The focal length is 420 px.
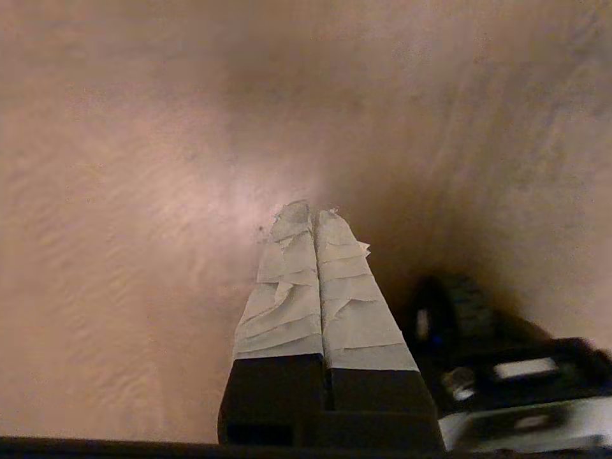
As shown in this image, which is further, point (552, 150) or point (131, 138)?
point (552, 150)

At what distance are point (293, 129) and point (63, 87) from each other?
0.25 meters

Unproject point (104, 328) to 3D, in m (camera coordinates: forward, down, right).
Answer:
(0.596, 0.150, -0.305)

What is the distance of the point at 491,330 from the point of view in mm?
593

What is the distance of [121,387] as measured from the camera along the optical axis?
67.7cm

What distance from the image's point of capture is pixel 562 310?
32.39 inches

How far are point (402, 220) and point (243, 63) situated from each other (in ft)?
1.03

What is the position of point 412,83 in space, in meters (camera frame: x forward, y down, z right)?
(0.497, -0.170, 0.123)

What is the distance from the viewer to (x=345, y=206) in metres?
0.57

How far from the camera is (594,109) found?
579 mm

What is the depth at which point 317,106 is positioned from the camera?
483 millimetres

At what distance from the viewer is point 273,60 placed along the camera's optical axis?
1.455 ft

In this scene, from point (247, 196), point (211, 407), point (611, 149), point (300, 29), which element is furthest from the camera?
point (211, 407)

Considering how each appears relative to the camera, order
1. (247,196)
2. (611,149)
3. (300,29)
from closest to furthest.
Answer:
(300,29)
(247,196)
(611,149)

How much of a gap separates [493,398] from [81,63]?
0.57 metres

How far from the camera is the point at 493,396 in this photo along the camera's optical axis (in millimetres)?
479

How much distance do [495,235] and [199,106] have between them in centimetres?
48.6

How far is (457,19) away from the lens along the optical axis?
468 mm

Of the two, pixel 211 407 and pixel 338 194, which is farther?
pixel 211 407

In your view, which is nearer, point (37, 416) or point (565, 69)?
point (565, 69)

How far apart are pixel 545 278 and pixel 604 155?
23.1cm

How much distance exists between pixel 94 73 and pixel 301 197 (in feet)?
0.91

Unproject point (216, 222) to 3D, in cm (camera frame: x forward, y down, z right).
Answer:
(53.7, -0.9, -11.9)
